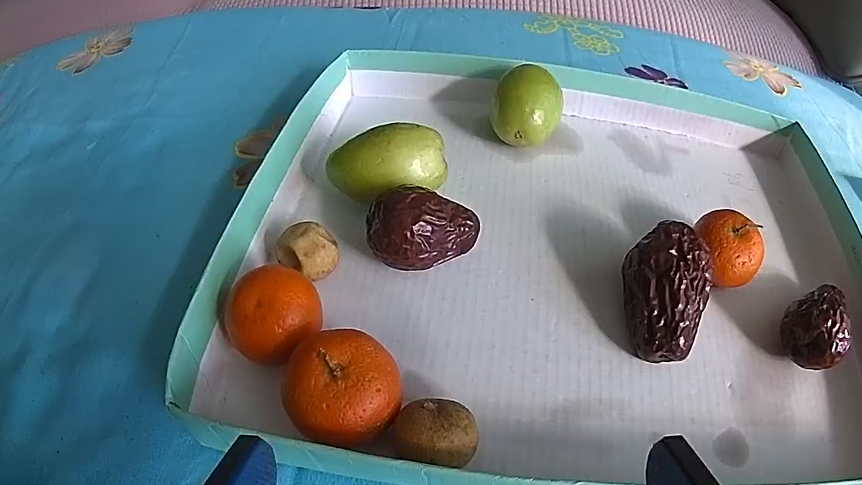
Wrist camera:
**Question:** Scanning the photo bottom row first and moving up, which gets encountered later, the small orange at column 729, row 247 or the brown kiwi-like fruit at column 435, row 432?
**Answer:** the small orange

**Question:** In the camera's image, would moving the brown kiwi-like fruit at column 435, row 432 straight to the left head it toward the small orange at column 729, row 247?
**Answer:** no

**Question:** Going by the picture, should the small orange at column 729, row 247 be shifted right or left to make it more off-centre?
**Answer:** right

